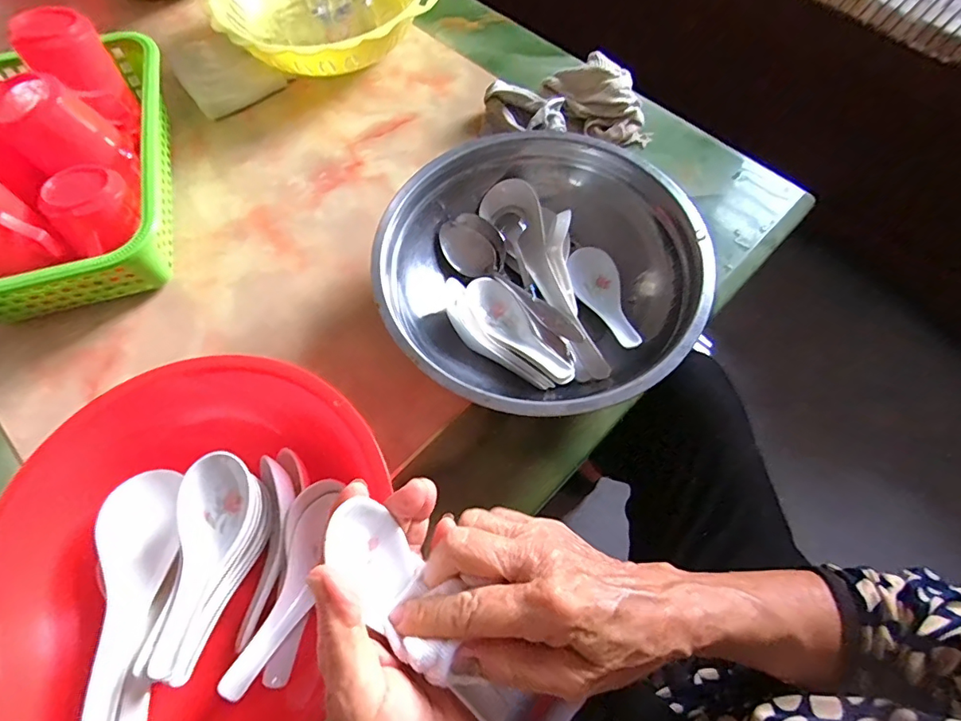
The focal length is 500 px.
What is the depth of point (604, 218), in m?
0.384
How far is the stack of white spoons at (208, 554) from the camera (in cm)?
31.5
